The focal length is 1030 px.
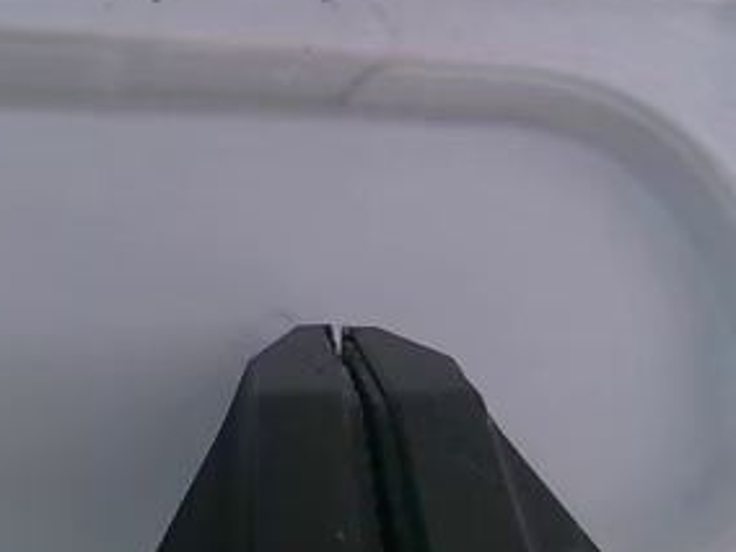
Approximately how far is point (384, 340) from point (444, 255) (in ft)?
0.109

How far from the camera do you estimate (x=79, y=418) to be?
9.2 cm

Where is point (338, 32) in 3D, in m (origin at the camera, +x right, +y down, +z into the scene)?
(-0.003, -0.027, 0.115)

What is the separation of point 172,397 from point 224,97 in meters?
0.033

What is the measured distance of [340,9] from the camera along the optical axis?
0.117m

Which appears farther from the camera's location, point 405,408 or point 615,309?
point 615,309

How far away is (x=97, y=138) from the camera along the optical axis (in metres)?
0.102

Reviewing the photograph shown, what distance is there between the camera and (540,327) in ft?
0.395

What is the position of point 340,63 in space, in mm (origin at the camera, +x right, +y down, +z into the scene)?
(-3, -24, 114)

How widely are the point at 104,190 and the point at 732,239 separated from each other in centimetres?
8.1

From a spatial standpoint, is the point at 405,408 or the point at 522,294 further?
the point at 522,294

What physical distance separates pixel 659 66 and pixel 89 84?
7.6 cm

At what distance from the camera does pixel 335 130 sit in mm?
115

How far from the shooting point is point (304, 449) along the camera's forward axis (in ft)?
0.231

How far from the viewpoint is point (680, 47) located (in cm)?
14.3

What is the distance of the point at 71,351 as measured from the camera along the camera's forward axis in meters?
0.094

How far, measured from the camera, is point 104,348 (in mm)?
96

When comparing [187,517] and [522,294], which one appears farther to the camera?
[522,294]

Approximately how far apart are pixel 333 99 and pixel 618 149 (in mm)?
40

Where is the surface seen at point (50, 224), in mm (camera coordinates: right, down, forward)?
(-31, -5, 97)

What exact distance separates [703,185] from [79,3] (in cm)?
8.1
